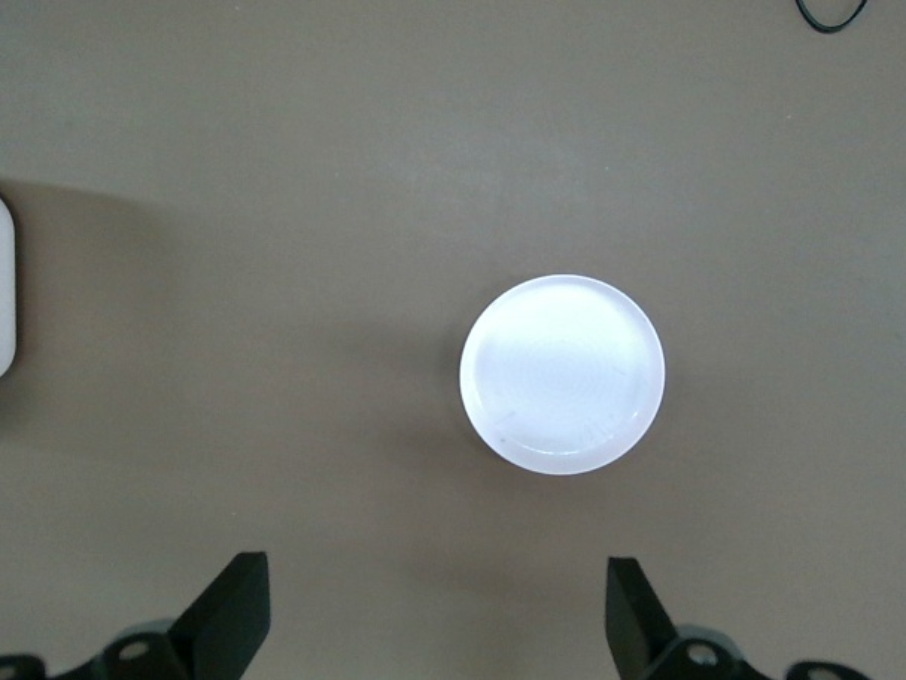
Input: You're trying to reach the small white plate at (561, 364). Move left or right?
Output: right
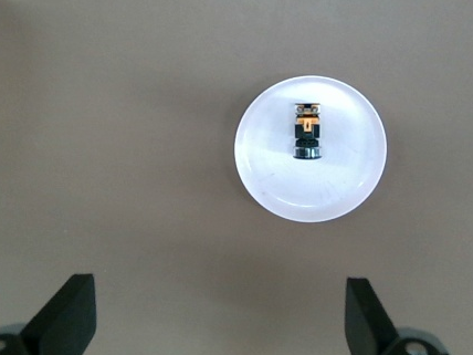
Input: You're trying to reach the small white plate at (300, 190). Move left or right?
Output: right
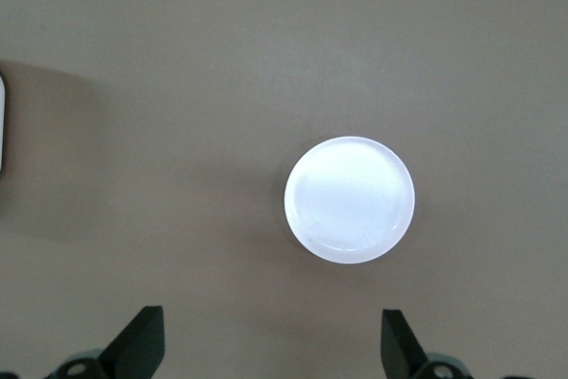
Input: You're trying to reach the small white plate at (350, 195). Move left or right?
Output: right
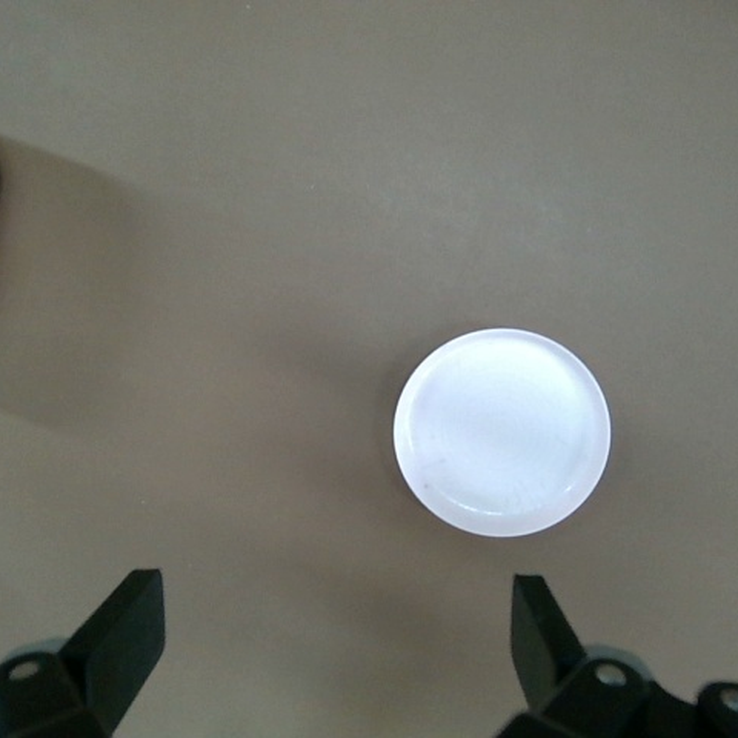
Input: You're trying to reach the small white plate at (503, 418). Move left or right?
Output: right
